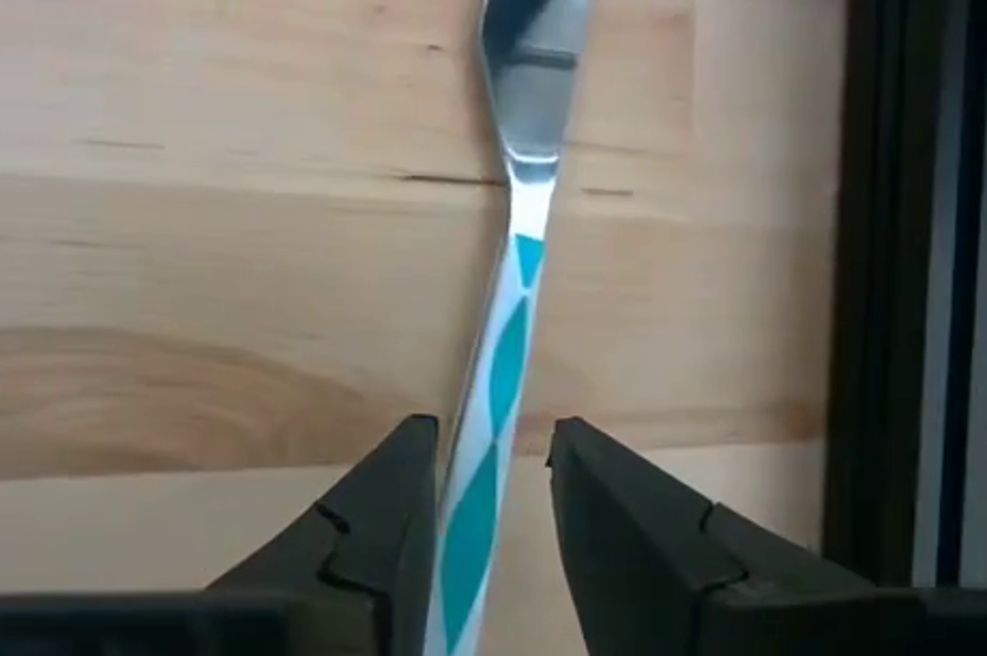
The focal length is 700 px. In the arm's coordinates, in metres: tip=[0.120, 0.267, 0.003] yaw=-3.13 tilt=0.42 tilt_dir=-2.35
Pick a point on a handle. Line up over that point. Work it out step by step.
Handle: pixel (488, 436)
Going straight down, the gripper lands at: (483, 438)
Error right in the picture ≈ 0.001 m
Error up in the picture ≈ 0.000 m
Picture right, in the arm's axes = (cos(yaw), sin(yaw)) = (cos(-3.13), sin(-3.13)) = (-1.000, -0.012)
Picture up, in the arm's axes = (-sin(yaw), cos(yaw)) = (0.012, -1.000)
Move = error right × picture right + error up × picture up = 0.001 × (-1.000, -0.012) + 0.000 × (0.012, -1.000) = (-0.001, 0.000) m
New position = tip + move = (0.120, 0.267) + (-0.001, 0.000) = (0.119, 0.267) m
Distance to move = √((-0.001)² + 0.000²) = 0.001 m
Lined up before the move (within 0.02 m)? 0.001 < 0.02, so yes
